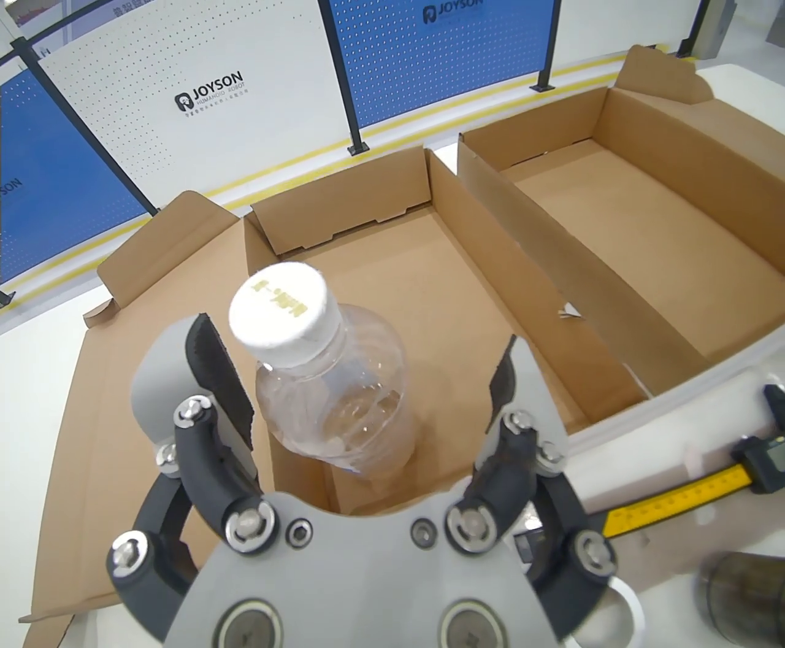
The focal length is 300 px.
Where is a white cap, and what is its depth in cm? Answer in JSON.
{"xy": [284, 314], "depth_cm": 7.9}
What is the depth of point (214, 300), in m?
0.273
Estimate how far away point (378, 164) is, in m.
0.322
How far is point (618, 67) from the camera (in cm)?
218.9
